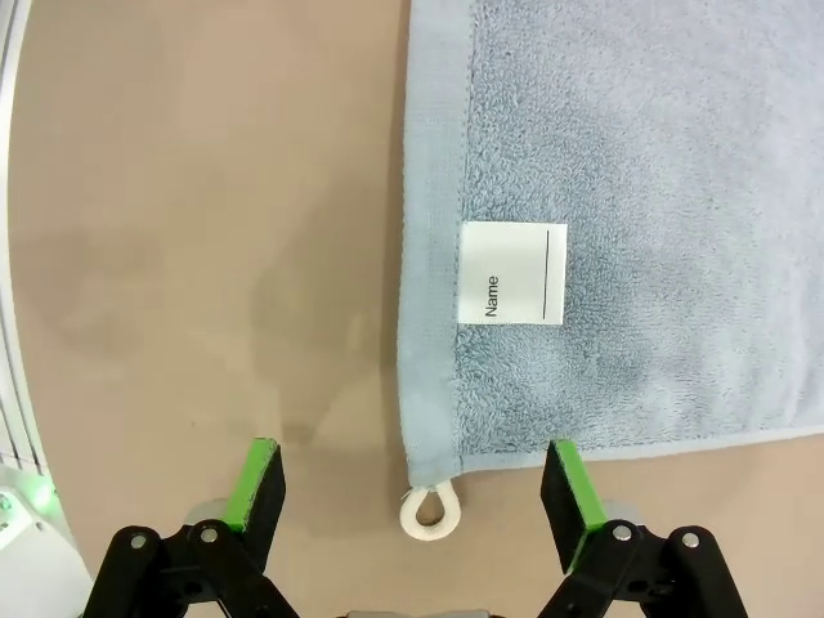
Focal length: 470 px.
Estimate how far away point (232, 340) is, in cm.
14.4
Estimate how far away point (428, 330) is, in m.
0.14
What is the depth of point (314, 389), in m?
0.15
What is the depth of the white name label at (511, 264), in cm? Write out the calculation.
Real span ≈ 3.2 cm
Edge pixels: (510, 323), (513, 222)
Apparent span = √((513 - 510)² + (323 - 222)²) = 101 px
Distance = focal length × real span / apparent span = 470 × 3.2 / 101 = 14.9 cm
